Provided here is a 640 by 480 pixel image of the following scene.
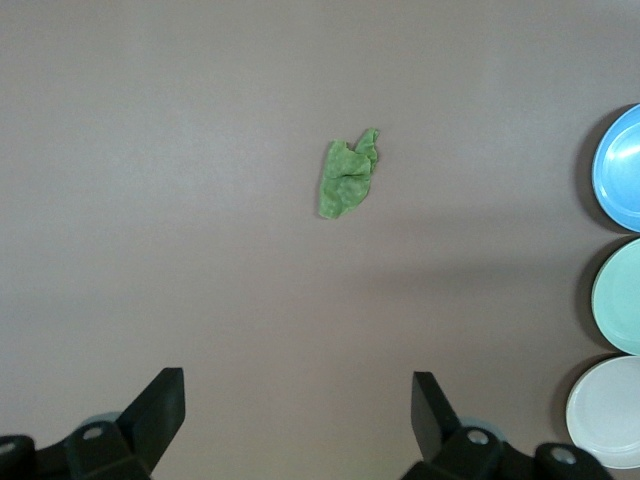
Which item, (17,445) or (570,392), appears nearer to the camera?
(17,445)

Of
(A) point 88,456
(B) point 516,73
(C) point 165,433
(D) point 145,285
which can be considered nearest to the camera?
(A) point 88,456

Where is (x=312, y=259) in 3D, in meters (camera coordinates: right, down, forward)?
(-0.017, 0.024, 0.615)

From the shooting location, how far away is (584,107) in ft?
1.894

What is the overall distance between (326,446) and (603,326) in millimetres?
490

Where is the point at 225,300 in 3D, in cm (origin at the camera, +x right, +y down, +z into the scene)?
(-15.7, 9.1, 62.5)

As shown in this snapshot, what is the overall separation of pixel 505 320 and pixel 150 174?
60.9 cm

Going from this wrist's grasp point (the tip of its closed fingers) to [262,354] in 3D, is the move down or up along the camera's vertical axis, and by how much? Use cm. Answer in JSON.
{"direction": "down", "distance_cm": 11.9}

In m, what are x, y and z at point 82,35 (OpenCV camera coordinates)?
(-0.354, -0.308, 0.566)

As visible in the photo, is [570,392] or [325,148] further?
[570,392]

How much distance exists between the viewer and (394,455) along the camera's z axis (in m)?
0.663

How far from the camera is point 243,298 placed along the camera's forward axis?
624 mm

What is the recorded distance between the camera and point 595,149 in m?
0.586

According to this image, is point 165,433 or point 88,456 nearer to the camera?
point 88,456

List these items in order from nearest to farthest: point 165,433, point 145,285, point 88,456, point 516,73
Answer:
1. point 88,456
2. point 165,433
3. point 516,73
4. point 145,285

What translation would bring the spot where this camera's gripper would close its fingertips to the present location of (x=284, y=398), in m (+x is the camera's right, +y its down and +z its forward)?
(-0.055, 0.197, 0.485)

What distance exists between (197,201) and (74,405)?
0.414 m

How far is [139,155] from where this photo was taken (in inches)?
23.29

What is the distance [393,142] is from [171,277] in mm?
408

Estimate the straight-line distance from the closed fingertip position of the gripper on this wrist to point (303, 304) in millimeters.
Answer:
463

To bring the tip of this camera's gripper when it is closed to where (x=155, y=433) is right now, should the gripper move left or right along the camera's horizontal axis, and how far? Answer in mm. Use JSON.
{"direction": "left", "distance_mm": 44}

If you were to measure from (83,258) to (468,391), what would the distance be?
0.666 metres

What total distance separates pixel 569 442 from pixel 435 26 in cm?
71.3

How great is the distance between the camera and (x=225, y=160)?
0.592 m

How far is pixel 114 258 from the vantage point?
0.616 metres

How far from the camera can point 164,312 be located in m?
0.628

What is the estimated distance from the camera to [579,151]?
0.587m
